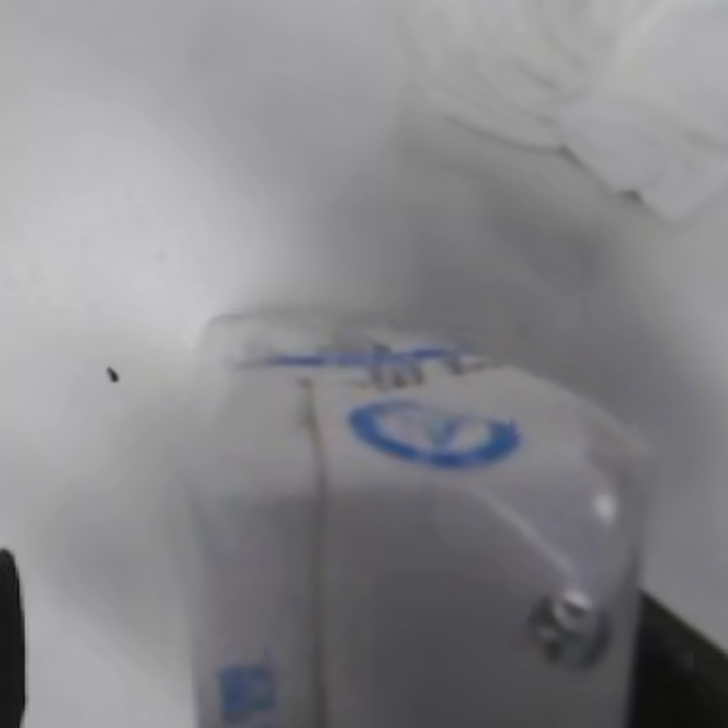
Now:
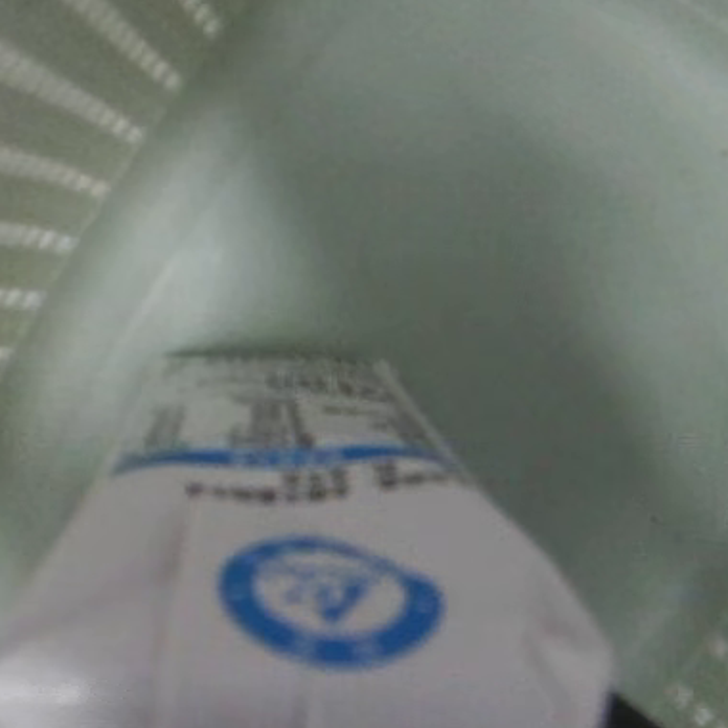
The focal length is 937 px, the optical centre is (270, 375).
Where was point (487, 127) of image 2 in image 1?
out of view
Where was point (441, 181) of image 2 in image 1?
out of view
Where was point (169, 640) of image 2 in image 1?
moved
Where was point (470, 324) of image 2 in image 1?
out of view
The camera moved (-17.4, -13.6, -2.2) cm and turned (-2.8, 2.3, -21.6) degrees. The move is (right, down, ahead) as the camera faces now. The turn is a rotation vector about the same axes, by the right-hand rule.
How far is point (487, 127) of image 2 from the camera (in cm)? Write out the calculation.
In image 1: out of view, so can't triangulate
Depth by eye ≈ 15.8 cm
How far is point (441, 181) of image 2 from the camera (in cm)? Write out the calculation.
In image 1: out of view, so can't triangulate
Depth by eye ≈ 16.0 cm
